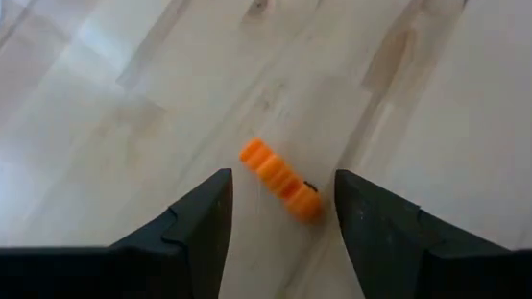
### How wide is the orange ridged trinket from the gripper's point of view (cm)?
1.2cm

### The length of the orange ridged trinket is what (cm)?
3.8cm

